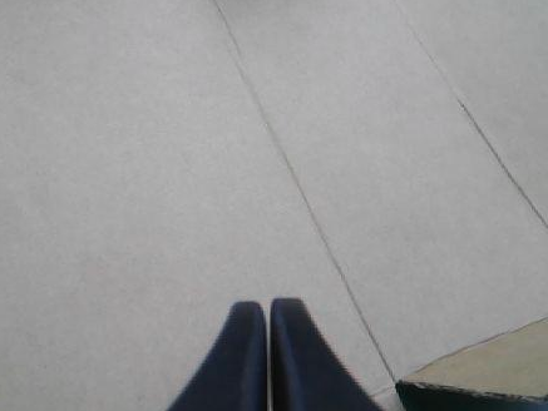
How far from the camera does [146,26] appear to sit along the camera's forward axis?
1.133 ft

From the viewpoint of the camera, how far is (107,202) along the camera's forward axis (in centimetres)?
28.8

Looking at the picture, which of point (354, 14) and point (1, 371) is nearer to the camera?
point (1, 371)

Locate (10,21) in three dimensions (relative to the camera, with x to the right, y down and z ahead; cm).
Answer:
(-14.3, -10.0, 33.4)

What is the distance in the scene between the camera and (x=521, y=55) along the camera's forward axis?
373 millimetres

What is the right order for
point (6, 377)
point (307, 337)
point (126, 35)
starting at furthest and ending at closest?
point (126, 35)
point (6, 377)
point (307, 337)

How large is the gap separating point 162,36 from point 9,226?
0.135m

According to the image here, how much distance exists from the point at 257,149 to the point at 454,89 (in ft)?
0.402

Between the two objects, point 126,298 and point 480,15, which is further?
point 480,15

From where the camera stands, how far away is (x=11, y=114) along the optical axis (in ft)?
0.998

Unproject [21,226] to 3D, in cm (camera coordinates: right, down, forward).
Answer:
(-11.2, 0.9, 27.7)

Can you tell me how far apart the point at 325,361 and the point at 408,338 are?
0.628 feet

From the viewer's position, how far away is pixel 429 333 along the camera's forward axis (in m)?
0.277

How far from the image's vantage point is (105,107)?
314 mm

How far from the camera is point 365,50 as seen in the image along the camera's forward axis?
1.175 ft

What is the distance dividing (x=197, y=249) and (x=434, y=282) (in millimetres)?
110

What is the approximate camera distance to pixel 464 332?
0.915ft

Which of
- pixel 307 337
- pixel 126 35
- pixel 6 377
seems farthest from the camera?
pixel 126 35

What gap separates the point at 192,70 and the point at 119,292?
0.430 feet

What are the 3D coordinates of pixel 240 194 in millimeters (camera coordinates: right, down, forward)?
(-16, -5, 299)

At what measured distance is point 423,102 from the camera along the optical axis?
34.3 cm

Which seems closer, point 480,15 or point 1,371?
point 1,371

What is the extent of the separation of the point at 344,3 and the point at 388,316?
0.199 m
